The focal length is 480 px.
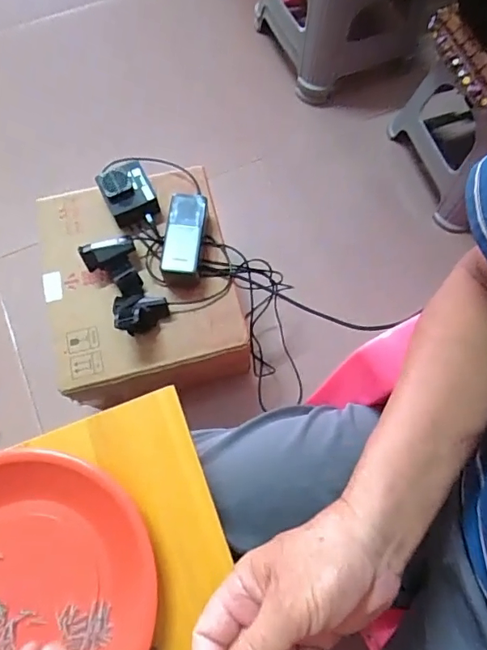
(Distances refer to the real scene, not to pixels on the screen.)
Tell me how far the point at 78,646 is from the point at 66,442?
136 millimetres

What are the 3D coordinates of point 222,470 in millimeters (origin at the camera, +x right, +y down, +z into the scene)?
(-18, 125, 434)

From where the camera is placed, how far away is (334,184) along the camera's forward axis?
1.13m

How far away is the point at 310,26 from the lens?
906 millimetres

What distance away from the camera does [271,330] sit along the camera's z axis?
932mm

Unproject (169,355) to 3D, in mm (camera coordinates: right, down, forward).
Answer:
(-105, 42, 691)

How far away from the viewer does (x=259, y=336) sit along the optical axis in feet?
3.05

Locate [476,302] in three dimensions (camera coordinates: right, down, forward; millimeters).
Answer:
(176, -17, 361)

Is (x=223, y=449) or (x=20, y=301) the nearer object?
(x=223, y=449)

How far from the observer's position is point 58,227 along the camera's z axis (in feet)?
2.44

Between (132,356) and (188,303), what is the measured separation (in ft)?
0.36

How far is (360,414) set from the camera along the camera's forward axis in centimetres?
48.8

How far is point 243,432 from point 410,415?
0.588 ft

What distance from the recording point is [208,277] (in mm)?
722

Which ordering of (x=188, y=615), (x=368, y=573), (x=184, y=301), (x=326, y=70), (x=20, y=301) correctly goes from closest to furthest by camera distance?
1. (x=368, y=573)
2. (x=188, y=615)
3. (x=184, y=301)
4. (x=20, y=301)
5. (x=326, y=70)

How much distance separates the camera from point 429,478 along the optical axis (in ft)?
1.06

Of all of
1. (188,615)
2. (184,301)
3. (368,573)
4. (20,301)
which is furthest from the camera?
(20,301)

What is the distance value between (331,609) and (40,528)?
227mm

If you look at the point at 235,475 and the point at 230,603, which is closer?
the point at 230,603

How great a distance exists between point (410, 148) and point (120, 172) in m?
0.68

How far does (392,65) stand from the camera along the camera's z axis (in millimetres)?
1081

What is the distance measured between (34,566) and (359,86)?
3.634ft

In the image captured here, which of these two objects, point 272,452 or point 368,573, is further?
point 272,452
